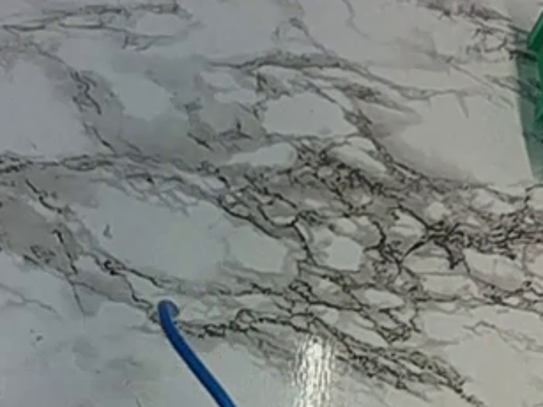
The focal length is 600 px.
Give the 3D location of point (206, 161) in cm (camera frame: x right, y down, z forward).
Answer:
(-3.7, -2.3, 33.4)

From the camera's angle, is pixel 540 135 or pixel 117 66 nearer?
pixel 117 66

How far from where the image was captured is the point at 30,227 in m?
0.291

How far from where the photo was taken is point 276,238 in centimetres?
31.1

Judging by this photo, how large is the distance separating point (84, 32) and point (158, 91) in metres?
0.078

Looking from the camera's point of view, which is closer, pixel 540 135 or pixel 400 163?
pixel 400 163

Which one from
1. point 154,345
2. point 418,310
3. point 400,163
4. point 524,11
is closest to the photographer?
point 154,345

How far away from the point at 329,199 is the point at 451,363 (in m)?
0.112

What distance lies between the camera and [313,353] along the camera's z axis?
276 mm

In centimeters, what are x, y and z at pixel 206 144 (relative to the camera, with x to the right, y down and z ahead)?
(-3.8, -3.4, 34.1)

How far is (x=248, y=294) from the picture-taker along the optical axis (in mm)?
289

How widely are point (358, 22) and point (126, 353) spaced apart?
30.1 cm

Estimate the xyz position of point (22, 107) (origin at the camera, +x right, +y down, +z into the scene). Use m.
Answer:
(-0.151, -0.059, 0.338)

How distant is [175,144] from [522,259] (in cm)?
21.2

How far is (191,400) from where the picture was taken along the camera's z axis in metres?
0.254

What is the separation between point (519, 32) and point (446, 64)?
0.107 meters

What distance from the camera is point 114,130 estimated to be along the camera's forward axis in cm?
33.7

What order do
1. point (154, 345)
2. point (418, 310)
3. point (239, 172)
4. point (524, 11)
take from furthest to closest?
1. point (524, 11)
2. point (239, 172)
3. point (418, 310)
4. point (154, 345)

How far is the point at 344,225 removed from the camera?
1.057 ft

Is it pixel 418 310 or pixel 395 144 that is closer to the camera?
pixel 418 310

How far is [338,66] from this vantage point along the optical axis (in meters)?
0.400

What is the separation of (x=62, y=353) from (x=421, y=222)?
20.5cm

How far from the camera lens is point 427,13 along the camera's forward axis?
462 millimetres
